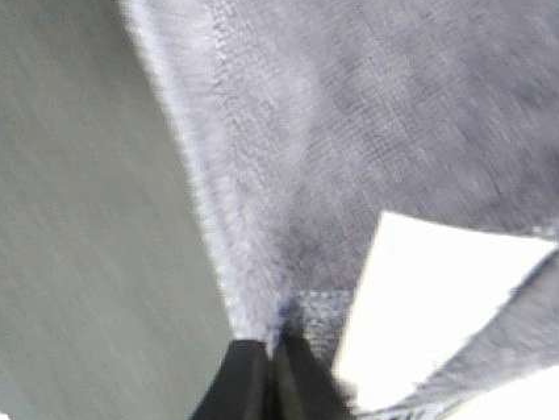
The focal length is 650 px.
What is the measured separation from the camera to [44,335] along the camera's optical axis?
0.247 metres

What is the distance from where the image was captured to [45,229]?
226 mm

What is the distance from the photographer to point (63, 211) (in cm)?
22.3

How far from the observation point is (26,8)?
193 mm

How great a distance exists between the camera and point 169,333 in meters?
0.247

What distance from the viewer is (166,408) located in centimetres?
26.5

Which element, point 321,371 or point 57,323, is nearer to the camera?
point 321,371

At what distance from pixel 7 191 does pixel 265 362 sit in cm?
14.9

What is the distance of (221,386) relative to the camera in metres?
0.097

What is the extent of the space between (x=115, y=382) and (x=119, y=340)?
21mm

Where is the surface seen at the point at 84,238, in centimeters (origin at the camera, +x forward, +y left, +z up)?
(22.8, 6.9, -1.0)

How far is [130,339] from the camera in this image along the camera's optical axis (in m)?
0.248

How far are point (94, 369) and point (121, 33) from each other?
13.3 cm

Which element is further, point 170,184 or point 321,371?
point 170,184

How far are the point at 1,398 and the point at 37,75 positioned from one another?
0.449ft

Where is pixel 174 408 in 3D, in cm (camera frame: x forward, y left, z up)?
(26.5, 4.3, -8.1)

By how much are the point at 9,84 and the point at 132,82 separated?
38mm

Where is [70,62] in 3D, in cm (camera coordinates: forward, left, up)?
(20.0, 6.4, 4.5)

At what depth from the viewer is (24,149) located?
21.3 cm

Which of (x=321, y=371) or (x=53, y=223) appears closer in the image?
(x=321, y=371)

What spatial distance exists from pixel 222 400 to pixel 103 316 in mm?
162
